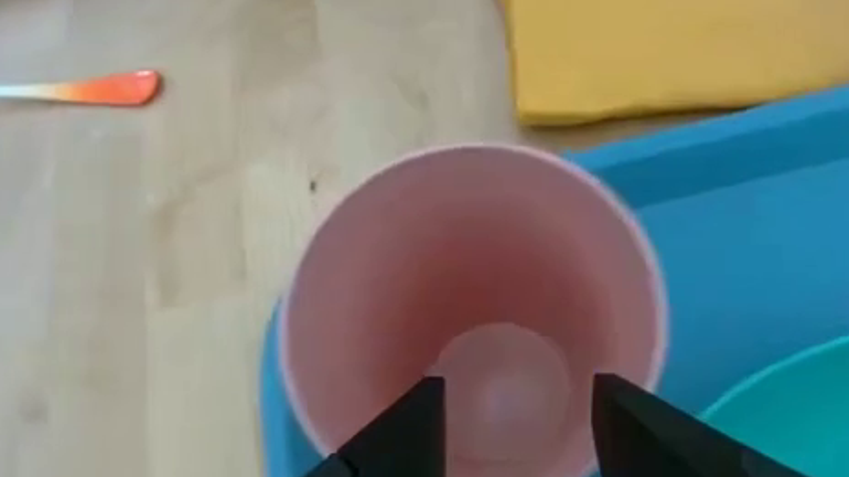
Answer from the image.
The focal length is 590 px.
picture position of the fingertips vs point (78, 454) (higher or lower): higher
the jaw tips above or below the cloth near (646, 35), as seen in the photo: below
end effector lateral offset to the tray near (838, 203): 5 inches to the right
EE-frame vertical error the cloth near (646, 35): 3 inches up
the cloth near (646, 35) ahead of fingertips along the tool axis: 8 inches
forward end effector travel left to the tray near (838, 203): 5 inches
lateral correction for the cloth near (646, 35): right
